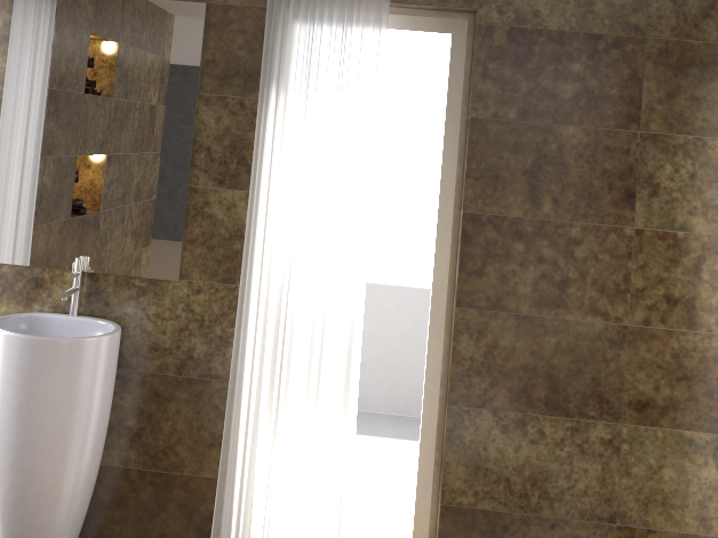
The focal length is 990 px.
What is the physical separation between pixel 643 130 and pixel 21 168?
2385 millimetres

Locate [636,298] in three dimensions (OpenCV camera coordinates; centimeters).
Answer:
(102, 10, 380)

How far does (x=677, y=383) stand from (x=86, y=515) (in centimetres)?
225

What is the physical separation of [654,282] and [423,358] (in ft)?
9.25

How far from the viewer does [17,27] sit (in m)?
3.74

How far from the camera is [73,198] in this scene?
150 inches

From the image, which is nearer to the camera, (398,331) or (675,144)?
(675,144)

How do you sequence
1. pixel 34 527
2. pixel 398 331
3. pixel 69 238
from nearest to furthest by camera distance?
pixel 34 527 → pixel 69 238 → pixel 398 331

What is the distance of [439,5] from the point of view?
368 centimetres

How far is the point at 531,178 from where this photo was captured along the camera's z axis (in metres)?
3.76

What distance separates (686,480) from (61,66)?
280 cm

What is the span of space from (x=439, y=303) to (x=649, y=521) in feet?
3.49

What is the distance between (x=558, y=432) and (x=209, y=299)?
54.3 inches

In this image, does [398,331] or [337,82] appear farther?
[398,331]

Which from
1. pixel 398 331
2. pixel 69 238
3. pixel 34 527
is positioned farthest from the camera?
pixel 398 331

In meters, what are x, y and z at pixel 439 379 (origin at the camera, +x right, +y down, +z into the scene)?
(0.31, 0.41, 3.97)

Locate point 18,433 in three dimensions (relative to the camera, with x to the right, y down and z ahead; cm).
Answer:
(-115, 54, 349)

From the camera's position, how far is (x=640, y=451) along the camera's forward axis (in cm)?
387

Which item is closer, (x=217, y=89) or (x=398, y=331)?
(x=217, y=89)

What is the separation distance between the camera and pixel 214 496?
3948mm

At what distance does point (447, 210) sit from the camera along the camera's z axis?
3884 mm

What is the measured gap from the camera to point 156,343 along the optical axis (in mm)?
3885

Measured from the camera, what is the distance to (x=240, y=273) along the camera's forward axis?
384cm
